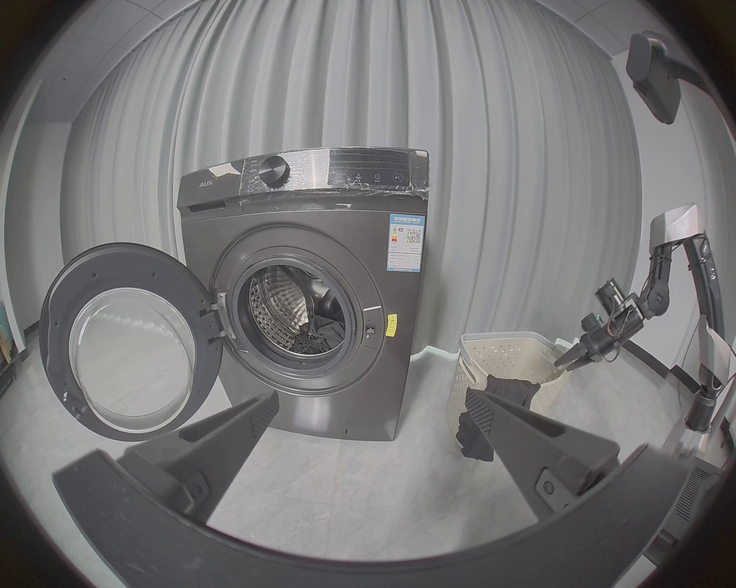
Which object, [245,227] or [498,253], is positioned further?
[498,253]

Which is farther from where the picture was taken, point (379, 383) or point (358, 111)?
point (358, 111)

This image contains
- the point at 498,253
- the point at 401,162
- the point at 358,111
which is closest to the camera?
the point at 401,162

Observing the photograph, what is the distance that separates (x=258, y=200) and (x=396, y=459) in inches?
32.84

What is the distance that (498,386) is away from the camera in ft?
1.36

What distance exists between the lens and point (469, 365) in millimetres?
536

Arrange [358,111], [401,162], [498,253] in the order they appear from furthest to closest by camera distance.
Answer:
[498,253] > [358,111] > [401,162]

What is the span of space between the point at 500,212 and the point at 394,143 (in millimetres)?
616

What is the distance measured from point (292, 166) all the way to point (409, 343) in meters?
0.46

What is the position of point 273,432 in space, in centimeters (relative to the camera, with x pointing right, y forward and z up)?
(-35.1, 60.0, -52.0)

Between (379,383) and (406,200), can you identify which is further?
(379,383)

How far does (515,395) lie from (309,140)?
121.3 centimetres

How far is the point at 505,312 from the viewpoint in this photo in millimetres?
1028

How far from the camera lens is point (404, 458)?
54.0 cm

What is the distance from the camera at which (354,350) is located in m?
0.47

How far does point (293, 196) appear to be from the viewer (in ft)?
1.15

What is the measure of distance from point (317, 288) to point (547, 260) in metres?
1.28

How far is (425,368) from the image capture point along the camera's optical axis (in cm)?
100.0

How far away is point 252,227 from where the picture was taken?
37.6 centimetres

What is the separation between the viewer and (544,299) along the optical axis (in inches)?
38.21

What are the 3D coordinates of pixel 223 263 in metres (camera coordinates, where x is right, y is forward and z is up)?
(-0.350, 0.415, 0.070)

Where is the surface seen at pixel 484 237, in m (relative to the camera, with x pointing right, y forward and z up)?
(0.608, 0.920, 0.290)

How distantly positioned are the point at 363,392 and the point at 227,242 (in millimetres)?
511
